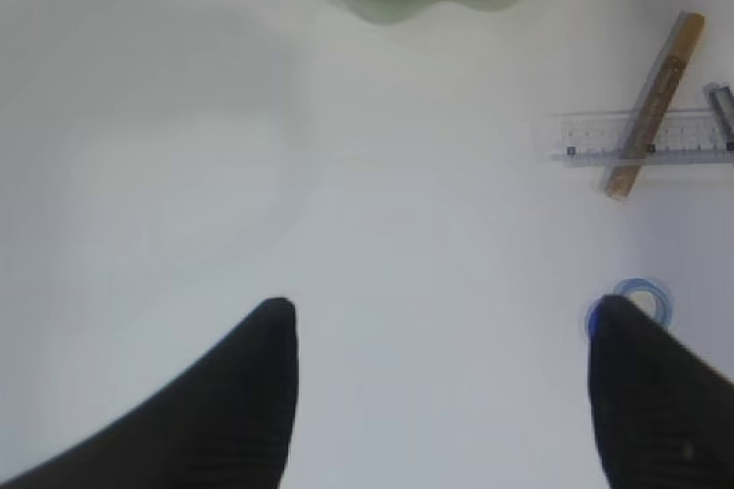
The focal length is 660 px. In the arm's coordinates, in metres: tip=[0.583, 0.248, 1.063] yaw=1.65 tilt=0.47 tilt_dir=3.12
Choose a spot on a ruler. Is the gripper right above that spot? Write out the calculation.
Ruler: pixel (687, 132)
Spot straight below the gripper: (411, 266)
Error right in the image ≈ 0.174 m
Error up in the image ≈ 0.087 m
Image right, in the arm's axes = (cos(yaw), sin(yaw)) = (cos(1.65), sin(1.65)) = (-0.079, 0.997)
Image up, in the arm's axes = (-sin(yaw), cos(yaw)) = (-0.997, -0.079)
Move = error right × image right + error up × image up = 0.174 × (-0.079, 0.997) + 0.087 × (-0.997, -0.079) = (-0.100, 0.167) m
New position = tip + move = (0.583, 0.248) + (-0.100, 0.167) = (0.483, 0.415) m
Distance to move = √((-0.100)² + 0.167²) = 0.195 m
Lined up (within 0.02 m)? 0.195 ≥ 0.02, so no
